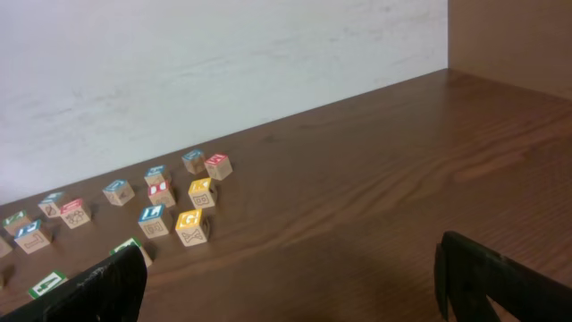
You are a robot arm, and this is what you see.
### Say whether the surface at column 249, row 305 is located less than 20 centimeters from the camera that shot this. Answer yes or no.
no

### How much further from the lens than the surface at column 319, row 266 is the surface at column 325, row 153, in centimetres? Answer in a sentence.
Depth difference is 19 centimeters.

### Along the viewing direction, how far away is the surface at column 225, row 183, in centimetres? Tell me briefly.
Close to 47 centimeters.

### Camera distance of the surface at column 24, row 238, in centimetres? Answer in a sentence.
The camera is 40 centimeters from the surface at column 24, row 238.

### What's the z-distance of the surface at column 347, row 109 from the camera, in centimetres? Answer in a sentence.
The surface at column 347, row 109 sits about 62 centimeters away.

